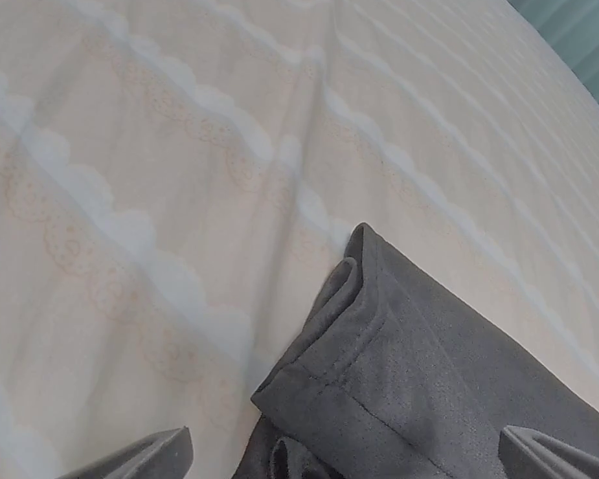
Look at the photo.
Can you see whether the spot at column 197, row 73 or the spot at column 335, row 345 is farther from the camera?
the spot at column 197, row 73
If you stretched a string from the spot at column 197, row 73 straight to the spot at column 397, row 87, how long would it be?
~152 mm
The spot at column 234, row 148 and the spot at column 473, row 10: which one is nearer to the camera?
the spot at column 234, row 148
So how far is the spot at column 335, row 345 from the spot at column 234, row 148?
~102 mm
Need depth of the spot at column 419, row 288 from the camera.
~159 mm
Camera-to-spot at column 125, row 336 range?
~107 mm
